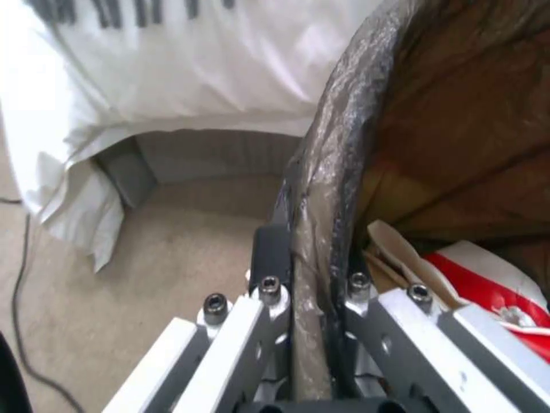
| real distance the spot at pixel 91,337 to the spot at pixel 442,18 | 71.6 cm |
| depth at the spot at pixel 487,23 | 12.4 cm |
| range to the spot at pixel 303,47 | 38.9 cm |
